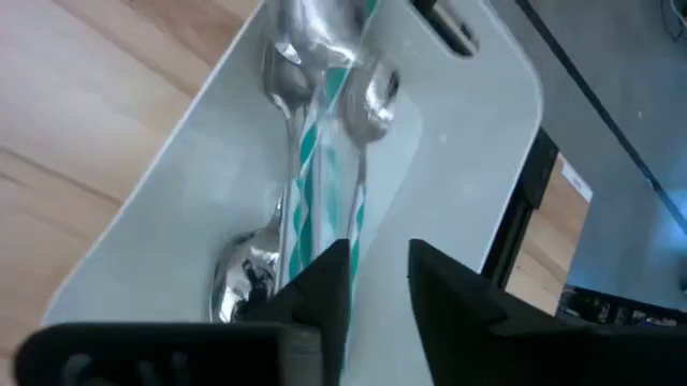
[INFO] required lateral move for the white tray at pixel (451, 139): right
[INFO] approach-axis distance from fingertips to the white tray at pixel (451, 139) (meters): 0.103
